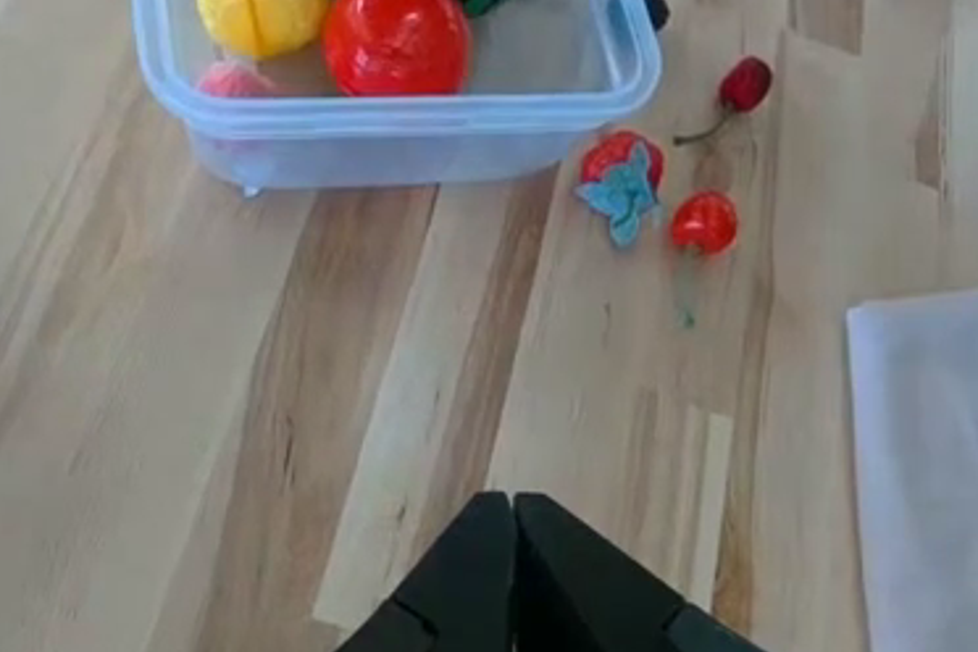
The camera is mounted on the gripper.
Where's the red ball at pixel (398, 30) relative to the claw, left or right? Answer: I'd say left.
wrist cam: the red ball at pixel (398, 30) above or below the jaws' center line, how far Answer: About 7.2 cm up.
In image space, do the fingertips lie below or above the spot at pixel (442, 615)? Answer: In the photo, the fingertips are above the spot at pixel (442, 615).
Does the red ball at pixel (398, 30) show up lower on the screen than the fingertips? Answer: No.
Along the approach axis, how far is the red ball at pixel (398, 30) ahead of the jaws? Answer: About 23.2 cm.
